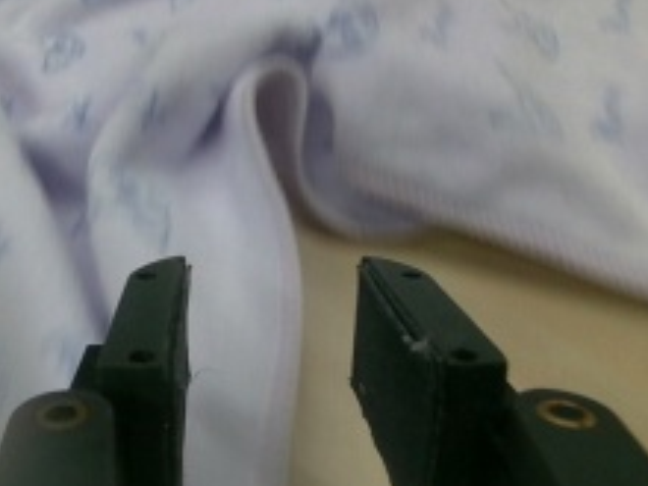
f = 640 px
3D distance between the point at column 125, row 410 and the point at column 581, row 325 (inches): 6.1
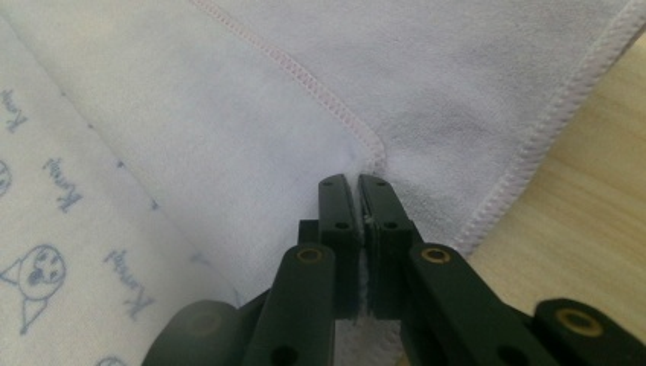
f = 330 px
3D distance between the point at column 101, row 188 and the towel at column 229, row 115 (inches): 2.4
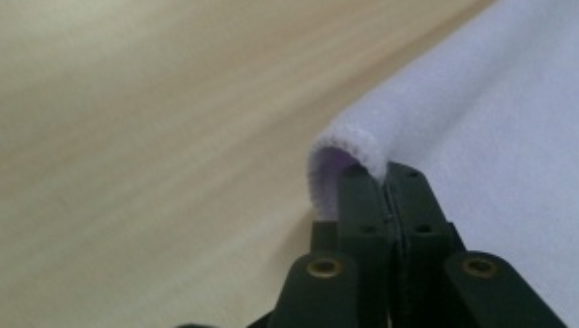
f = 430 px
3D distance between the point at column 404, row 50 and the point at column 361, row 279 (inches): 5.4
